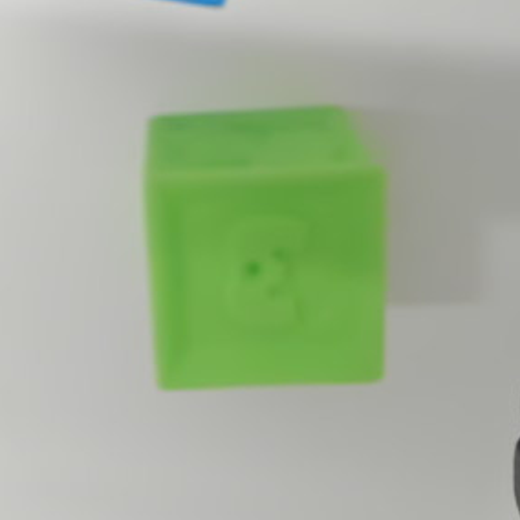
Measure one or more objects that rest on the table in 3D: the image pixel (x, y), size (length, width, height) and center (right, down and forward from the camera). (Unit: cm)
- green cube block: [268, 231]; [5.5, 5.3, 5.3]; [-0.1, -0.7, 23.9] cm

